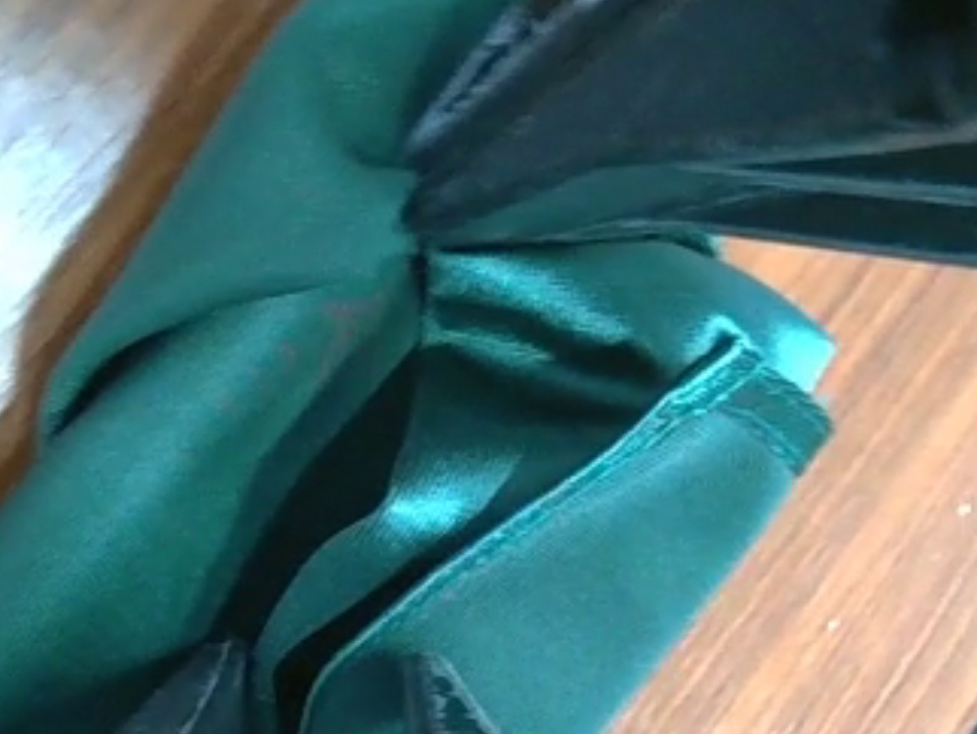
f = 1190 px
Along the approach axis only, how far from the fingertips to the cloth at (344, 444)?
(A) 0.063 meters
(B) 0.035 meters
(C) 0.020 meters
C
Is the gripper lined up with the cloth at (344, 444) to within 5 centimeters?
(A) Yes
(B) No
A
